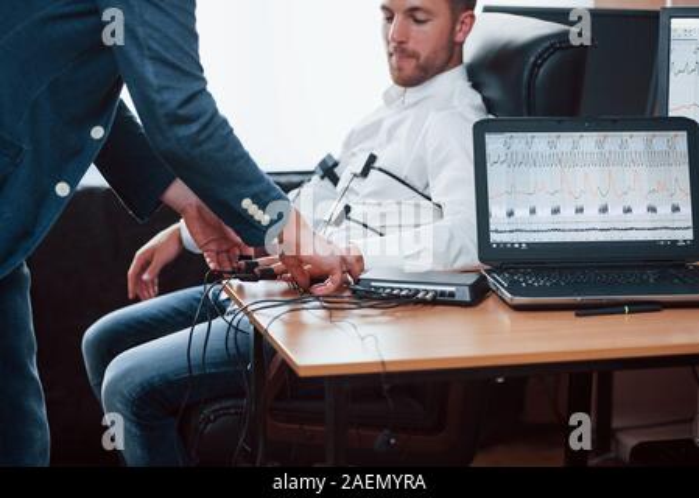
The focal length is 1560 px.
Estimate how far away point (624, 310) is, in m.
2.357
